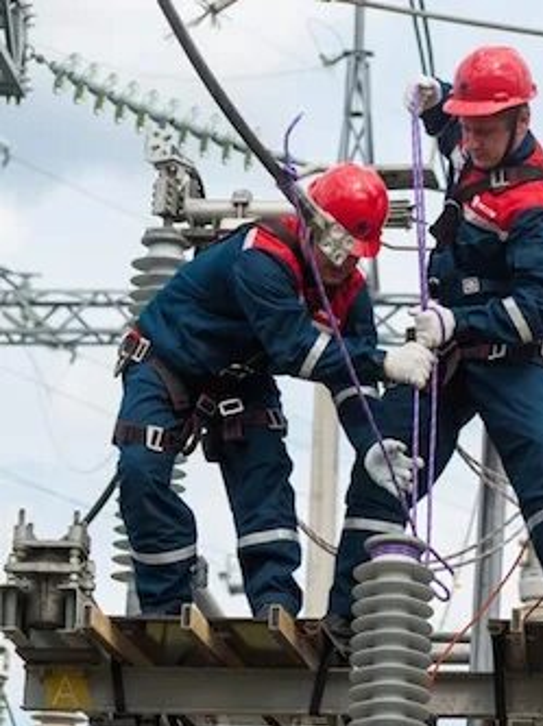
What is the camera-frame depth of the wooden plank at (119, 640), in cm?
1042.2
